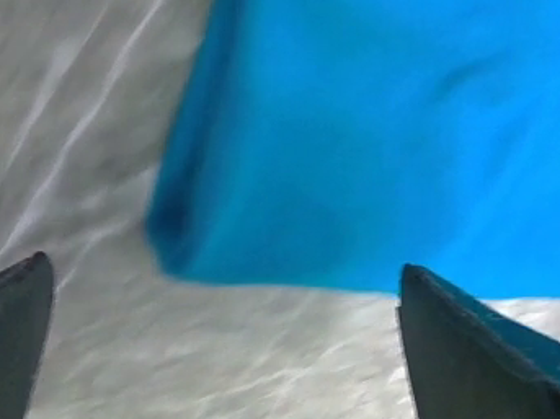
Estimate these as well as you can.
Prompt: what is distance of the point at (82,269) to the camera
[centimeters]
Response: 17.9 centimeters.

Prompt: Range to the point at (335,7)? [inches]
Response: 7.1 inches.

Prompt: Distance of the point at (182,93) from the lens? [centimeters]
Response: 17.2 centimeters.

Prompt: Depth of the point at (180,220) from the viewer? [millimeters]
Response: 187 millimeters.

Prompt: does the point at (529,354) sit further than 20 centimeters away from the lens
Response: No.

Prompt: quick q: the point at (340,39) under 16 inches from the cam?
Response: Yes.

